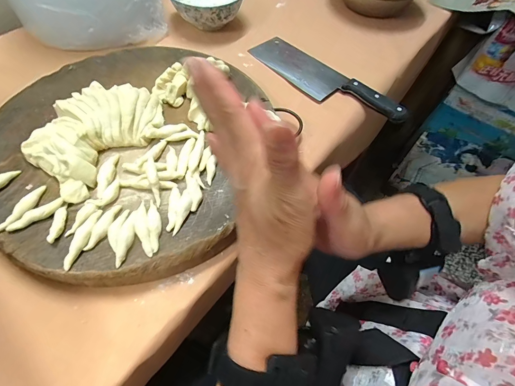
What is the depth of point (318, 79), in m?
0.476
